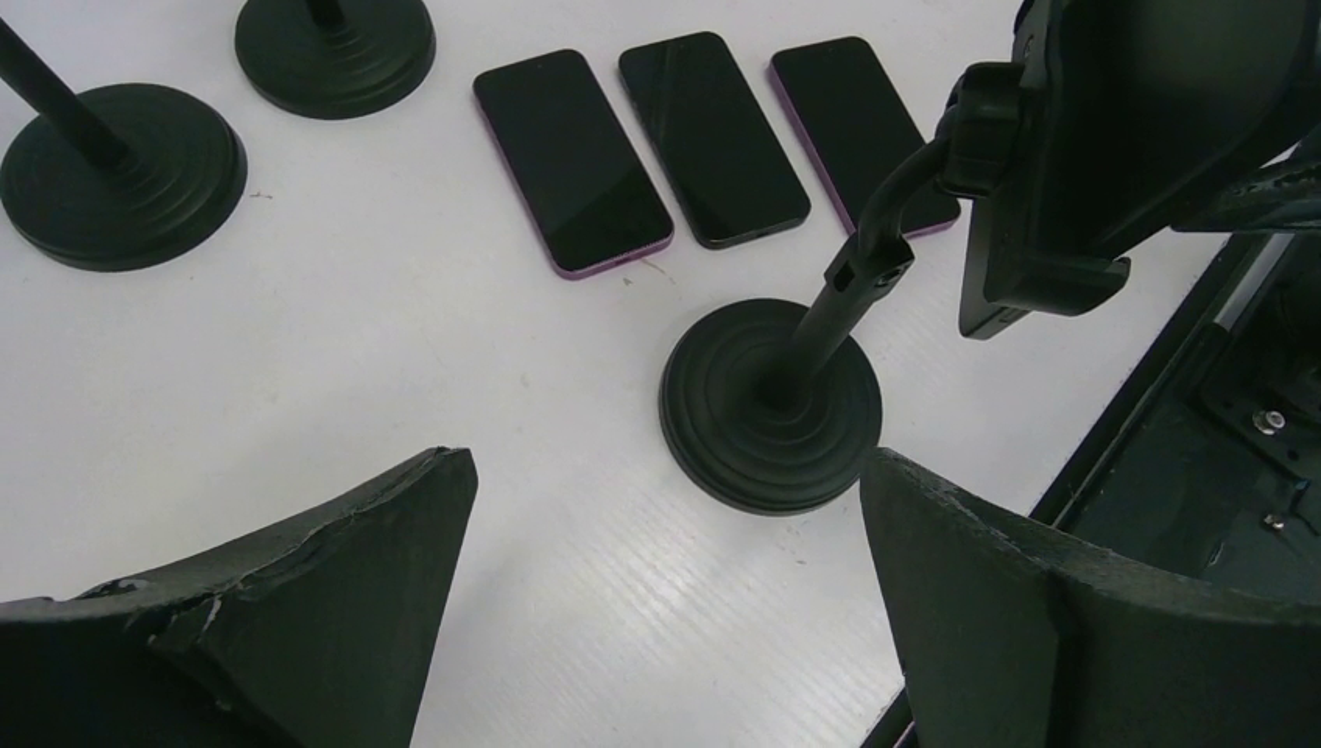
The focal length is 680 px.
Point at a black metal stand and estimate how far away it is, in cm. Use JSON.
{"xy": [337, 55], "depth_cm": 39.0}
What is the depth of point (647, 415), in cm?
34.0
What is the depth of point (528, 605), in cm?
30.3
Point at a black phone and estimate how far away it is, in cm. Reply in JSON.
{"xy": [846, 108], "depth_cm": 41.6}
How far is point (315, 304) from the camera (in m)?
0.347
